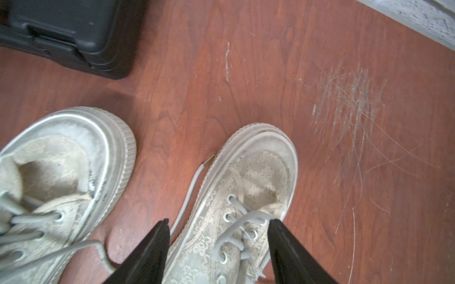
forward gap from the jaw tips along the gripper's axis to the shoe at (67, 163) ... 58 mm
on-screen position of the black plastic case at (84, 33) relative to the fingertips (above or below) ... above
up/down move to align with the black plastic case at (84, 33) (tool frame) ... 102 mm up
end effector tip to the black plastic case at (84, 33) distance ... 176 mm
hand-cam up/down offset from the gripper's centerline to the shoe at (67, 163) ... 4 mm up
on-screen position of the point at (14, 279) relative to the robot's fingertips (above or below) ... below
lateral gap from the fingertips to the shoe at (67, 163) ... 141 mm to the left
